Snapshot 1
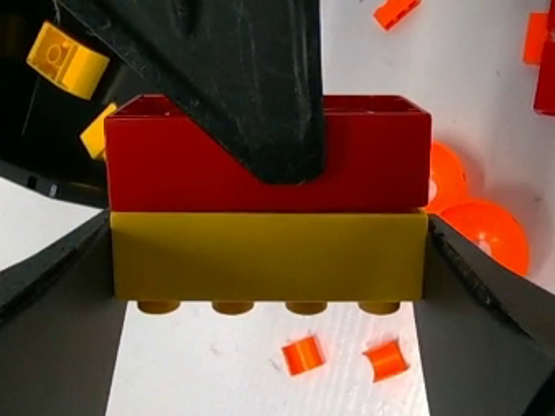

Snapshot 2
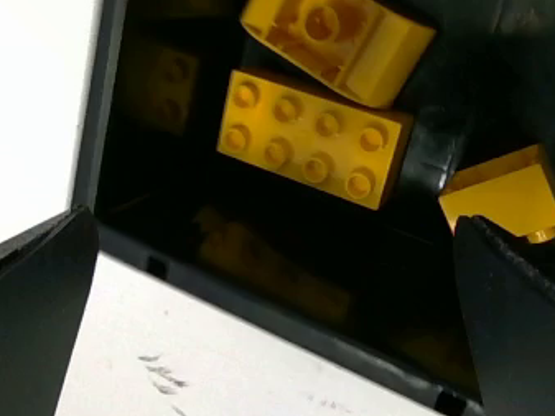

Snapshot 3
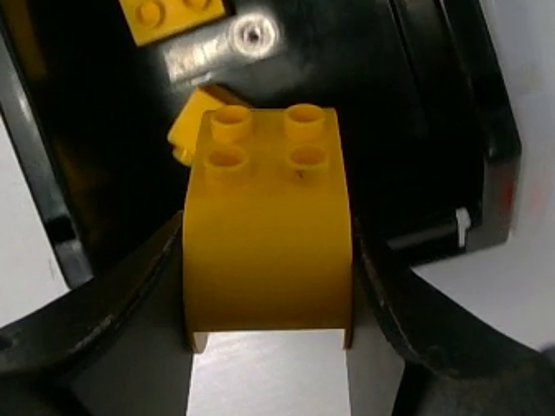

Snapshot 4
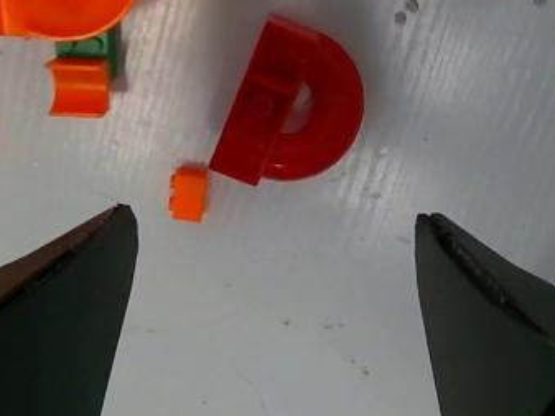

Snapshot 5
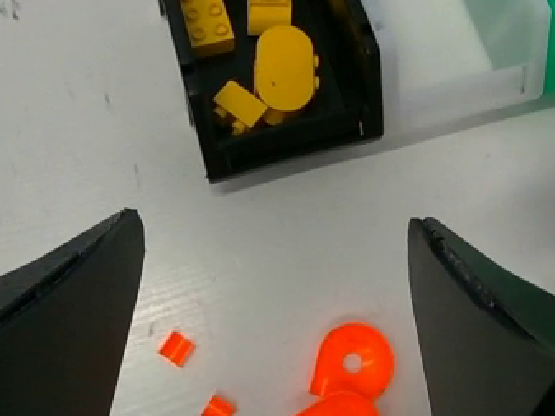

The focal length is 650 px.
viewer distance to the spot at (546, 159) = 46cm
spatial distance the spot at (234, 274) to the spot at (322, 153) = 10cm
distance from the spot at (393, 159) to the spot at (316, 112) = 6cm
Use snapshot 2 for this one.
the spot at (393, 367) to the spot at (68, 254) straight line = 9cm
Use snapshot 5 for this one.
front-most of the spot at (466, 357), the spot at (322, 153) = The spot at (466, 357)
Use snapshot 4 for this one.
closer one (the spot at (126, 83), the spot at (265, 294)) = The spot at (126, 83)
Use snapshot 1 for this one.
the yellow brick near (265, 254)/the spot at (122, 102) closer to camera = The yellow brick near (265, 254)
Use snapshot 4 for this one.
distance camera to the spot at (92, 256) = 12cm
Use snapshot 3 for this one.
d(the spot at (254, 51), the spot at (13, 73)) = 9cm
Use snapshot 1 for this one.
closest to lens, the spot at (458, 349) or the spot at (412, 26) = The spot at (458, 349)
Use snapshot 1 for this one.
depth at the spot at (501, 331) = 8cm
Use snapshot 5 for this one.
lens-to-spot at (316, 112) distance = 45cm
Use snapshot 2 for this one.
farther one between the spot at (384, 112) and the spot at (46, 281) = The spot at (384, 112)
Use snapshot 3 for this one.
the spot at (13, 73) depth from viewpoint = 16cm
